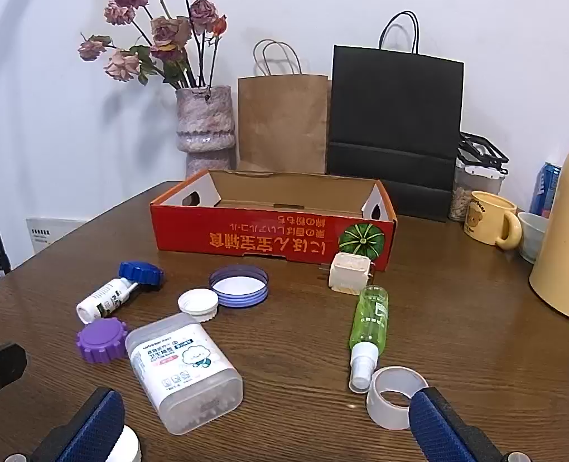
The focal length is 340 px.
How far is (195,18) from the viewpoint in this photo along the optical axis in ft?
1.77

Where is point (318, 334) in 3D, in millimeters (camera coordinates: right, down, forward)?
(33, 98, 315)

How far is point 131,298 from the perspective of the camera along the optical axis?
35.9 cm

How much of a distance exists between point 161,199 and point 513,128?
2.423 feet

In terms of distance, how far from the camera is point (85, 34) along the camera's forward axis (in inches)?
30.98

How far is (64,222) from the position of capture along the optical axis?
41.72 inches

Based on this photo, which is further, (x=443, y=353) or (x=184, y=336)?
(x=443, y=353)

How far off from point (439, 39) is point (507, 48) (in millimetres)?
161

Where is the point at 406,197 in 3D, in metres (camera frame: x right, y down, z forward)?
(0.239, -0.073, 0.647)

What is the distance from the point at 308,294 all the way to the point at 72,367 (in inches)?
10.24

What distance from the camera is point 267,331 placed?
0.32 metres

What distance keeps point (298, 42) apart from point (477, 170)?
18.22 inches

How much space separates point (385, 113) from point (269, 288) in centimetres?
42.2

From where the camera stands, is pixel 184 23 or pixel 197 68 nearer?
pixel 184 23

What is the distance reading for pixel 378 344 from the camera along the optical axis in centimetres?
27.0

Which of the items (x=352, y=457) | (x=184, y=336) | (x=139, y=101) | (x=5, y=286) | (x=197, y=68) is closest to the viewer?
(x=352, y=457)

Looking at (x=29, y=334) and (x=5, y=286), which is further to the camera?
(x=5, y=286)

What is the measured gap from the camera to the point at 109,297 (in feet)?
1.05

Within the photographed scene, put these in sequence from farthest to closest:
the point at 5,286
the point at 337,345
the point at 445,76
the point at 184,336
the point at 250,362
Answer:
the point at 445,76, the point at 5,286, the point at 337,345, the point at 250,362, the point at 184,336

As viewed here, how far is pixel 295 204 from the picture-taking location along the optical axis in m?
0.65

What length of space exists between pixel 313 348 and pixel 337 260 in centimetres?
12.2

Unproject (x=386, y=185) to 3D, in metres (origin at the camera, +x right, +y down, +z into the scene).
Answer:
(0.200, -0.094, 0.651)

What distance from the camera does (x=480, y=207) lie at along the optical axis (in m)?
0.55
